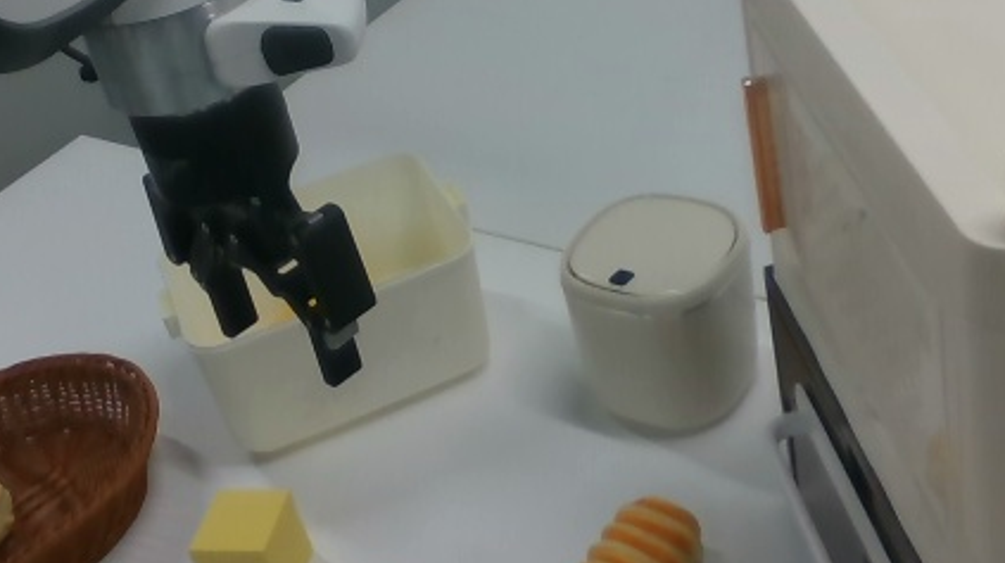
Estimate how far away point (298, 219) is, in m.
0.699
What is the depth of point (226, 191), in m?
0.694
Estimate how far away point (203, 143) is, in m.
0.680
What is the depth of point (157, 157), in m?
0.694
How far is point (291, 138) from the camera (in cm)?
71.5
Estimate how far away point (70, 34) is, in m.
0.603
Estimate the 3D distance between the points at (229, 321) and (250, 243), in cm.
10.0
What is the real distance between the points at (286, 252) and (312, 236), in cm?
4.6
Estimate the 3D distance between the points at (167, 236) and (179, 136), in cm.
12.9
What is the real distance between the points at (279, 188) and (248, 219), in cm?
2.5
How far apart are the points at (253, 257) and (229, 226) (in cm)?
2.6
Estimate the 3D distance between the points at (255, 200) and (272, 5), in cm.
10.0
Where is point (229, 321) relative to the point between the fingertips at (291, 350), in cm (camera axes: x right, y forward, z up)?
-3.7, 2.1, 1.4
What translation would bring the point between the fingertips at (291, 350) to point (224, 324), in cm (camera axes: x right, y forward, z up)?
-3.9, 2.0, 1.3
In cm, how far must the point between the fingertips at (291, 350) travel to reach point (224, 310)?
4.7
